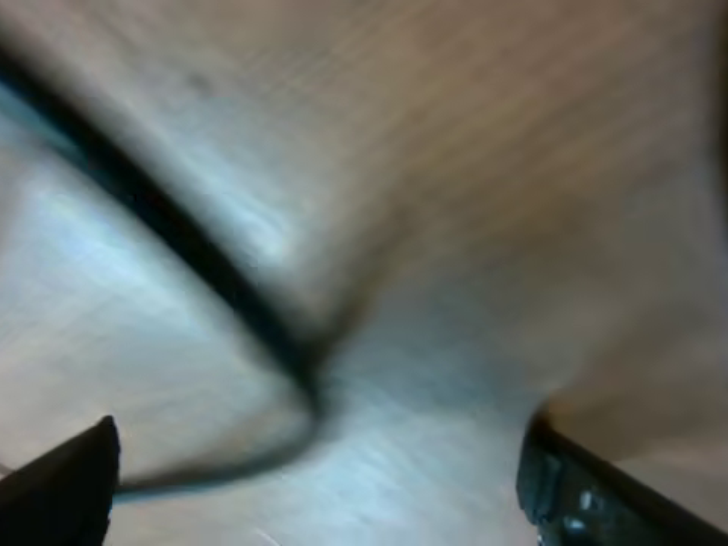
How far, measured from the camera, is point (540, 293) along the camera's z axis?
0.291ft

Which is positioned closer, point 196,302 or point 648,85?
point 648,85

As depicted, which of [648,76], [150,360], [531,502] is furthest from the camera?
[150,360]

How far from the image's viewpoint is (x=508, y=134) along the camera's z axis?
0.262 feet

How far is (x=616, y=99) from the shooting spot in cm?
7.4

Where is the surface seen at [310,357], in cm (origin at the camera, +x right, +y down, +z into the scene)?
(-1.2, 1.8, 10.7)

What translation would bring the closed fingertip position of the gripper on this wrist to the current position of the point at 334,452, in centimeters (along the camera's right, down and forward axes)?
(0.1, 0.8, 2.2)

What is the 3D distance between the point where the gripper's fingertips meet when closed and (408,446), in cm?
2.3

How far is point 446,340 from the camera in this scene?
0.10 meters

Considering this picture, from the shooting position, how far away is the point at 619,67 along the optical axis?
7.3 centimetres

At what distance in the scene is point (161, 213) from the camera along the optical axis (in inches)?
4.05

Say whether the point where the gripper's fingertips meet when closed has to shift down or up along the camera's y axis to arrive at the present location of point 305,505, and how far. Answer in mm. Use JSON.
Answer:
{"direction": "down", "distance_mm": 26}

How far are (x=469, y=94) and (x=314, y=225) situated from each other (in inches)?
1.41

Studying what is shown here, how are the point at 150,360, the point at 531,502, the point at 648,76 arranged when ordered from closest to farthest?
the point at 648,76 < the point at 531,502 < the point at 150,360

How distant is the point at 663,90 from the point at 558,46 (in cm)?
1.6

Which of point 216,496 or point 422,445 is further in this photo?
point 216,496

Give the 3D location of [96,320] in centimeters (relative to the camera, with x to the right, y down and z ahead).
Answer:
(-6.9, 1.2, 12.1)

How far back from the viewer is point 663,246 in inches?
3.18

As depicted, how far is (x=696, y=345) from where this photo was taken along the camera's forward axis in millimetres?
85

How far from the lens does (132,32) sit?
0.09 meters

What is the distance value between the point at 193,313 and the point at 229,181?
0.03 meters

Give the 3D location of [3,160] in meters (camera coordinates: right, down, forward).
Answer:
(-0.085, -0.027, 0.108)

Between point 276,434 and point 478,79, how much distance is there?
9.0 centimetres

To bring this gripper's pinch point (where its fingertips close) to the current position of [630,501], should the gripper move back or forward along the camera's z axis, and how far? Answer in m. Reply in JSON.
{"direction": "back", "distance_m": 0.026}

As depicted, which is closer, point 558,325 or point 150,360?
point 558,325

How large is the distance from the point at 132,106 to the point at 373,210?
53mm
